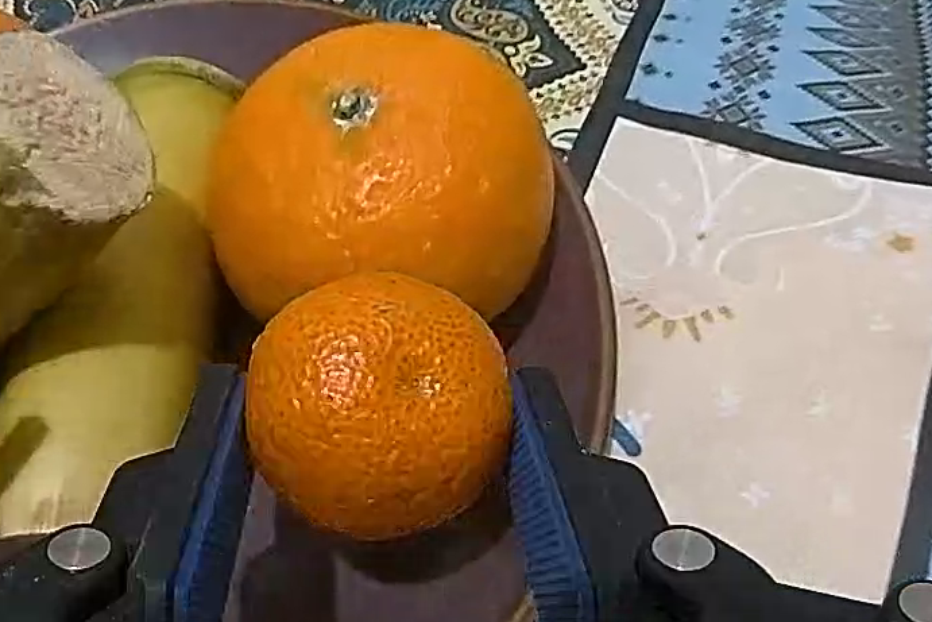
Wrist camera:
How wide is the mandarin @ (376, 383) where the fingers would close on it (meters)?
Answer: 0.035
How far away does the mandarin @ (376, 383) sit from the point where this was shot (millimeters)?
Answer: 102
